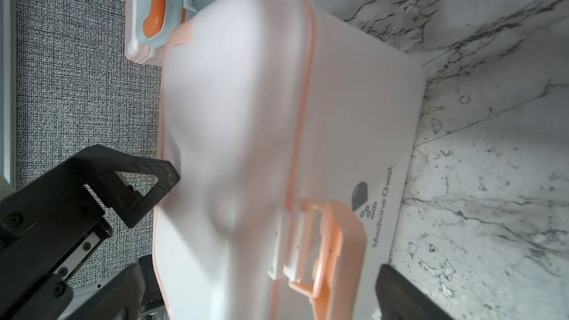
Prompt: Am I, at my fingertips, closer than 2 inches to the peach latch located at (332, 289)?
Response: yep

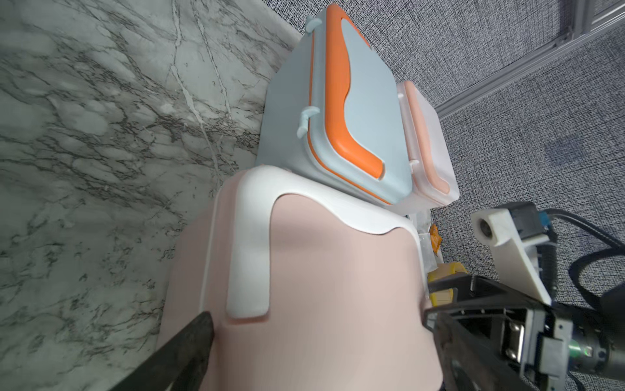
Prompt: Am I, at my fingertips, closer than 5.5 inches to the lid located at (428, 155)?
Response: nope

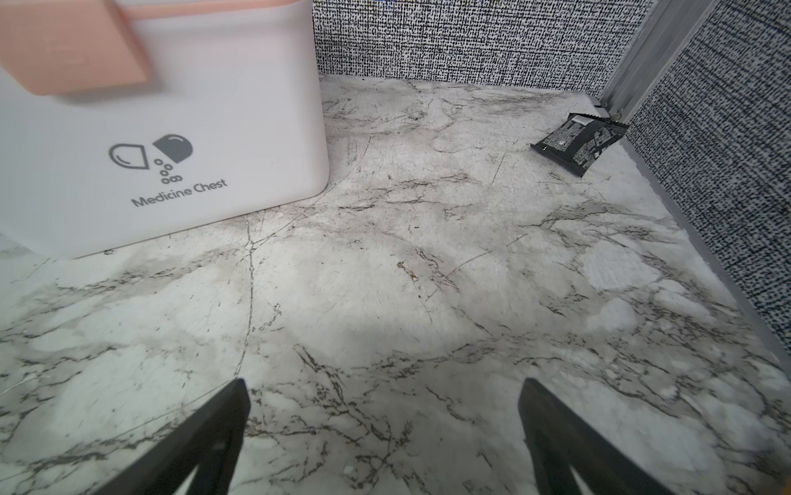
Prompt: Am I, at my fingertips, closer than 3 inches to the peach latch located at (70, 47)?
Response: nope

